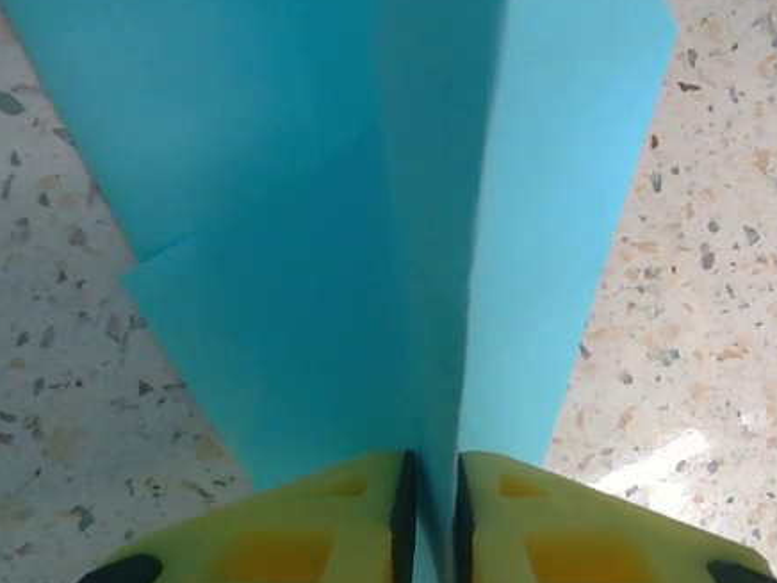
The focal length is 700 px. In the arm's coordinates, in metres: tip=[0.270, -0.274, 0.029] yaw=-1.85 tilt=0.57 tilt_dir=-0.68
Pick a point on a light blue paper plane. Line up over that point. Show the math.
Light blue paper plane: at (346, 45)
Going straight down, the gripper lands at: (430, 481)
Offset right in the image ≈ -0.010 m
Offset up in the image ≈ 0.065 m
Image right, in the arm's axes = (cos(yaw), sin(yaw)) = (cos(-1.85), sin(-1.85)) = (-0.276, -0.961)
Image up, in the arm's axes = (-sin(yaw), cos(yaw)) = (0.961, -0.276)
Move = offset right · image right + offset up · image up = -0.010 · (-0.276, -0.961) + 0.065 · (0.961, -0.276) = (0.065, -0.008) m
Goal = tip + move = (0.270, -0.274) + (0.065, -0.008) = (0.335, -0.282) m
Length of the move = √(0.065² + (-0.008)²) = 0.065 m
Lined up already (within 0.02 m)? 0.065 ≥ 0.02, so no
